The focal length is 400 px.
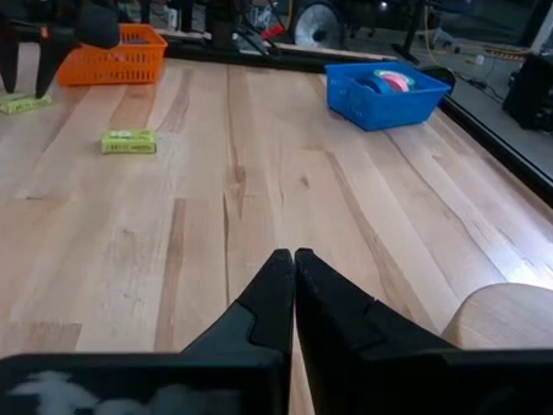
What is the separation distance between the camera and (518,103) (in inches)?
126.47

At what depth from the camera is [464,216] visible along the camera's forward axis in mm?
399

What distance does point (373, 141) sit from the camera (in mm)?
509

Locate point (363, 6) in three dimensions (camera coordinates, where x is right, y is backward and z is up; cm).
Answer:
(83.7, -381.5, 192.6)

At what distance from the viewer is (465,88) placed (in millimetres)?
3696

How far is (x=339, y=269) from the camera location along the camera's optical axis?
1.015ft

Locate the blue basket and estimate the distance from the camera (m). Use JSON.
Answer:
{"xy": [387, 93], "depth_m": 0.504}

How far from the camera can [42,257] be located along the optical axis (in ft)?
0.891

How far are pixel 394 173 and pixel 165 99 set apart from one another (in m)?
0.307

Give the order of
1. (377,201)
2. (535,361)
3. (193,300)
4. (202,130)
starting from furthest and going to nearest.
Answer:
(202,130) > (377,201) > (193,300) > (535,361)

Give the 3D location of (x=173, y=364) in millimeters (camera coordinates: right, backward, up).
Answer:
(-9, -35, -14)

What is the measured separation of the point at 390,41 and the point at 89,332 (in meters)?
4.304

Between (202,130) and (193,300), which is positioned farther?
(202,130)

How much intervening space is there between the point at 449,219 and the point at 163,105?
0.362 meters

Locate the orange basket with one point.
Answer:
(119, 53)

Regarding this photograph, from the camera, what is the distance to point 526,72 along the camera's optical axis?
3.147 m

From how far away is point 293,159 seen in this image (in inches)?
17.31

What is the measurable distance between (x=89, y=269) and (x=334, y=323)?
246mm

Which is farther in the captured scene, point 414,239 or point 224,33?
point 224,33
